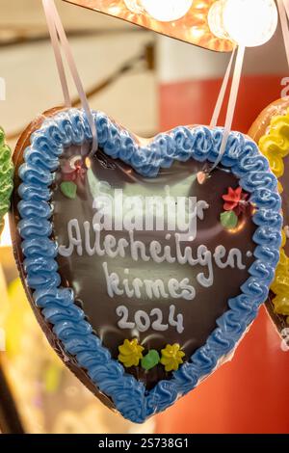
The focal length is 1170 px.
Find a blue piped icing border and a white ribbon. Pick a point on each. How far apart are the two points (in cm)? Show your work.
Blue piped icing border: at (145, 167), depth ≈ 81.1 cm
White ribbon: at (230, 100), depth ≈ 83.3 cm
Offset across the image ≈ 7.7 cm
Depth offset = 83.3 − 81.1 = 2.2 cm
Distance = √(offset across the image² + depth offset²) = √(7.7² + 2.2²) = 8.0 cm
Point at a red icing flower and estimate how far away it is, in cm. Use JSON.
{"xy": [235, 200], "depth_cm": 82.8}
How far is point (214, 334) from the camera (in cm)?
82.1
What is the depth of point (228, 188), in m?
0.829
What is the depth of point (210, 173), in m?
0.827
